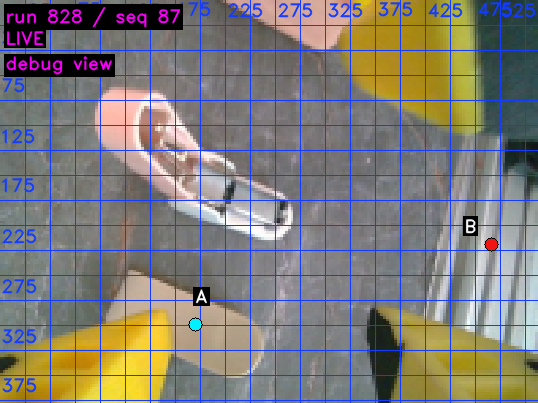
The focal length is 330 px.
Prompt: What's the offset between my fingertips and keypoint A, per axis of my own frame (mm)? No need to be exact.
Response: The move is 29 mm left, 27 mm down and 25 mm forward.

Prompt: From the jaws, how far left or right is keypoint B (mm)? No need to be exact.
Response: From here, 173 mm right.

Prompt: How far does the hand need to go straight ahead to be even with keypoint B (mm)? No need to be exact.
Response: 149 mm or so.

